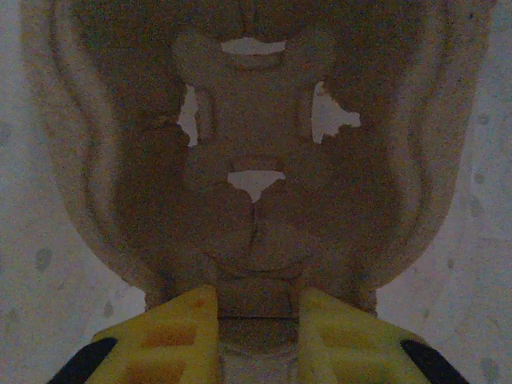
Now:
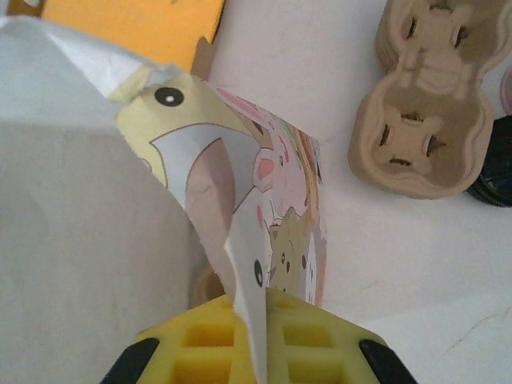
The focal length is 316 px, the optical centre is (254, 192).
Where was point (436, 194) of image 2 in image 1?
out of view
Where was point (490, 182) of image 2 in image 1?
out of view
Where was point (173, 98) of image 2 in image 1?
moved
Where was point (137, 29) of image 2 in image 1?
out of view
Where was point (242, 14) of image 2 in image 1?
out of view
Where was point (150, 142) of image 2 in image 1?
moved
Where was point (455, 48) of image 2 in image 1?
out of view
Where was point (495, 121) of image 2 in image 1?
out of view
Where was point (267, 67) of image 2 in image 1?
out of view
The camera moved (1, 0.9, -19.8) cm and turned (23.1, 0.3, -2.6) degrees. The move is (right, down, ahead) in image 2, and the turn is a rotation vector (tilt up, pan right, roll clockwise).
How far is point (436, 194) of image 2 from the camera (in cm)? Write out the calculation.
Match in image 1: out of view, so can't triangulate
Depth ≈ 26.6 cm
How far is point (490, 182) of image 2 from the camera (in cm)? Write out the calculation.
Match in image 1: out of view, so can't triangulate
Depth ≈ 30.9 cm
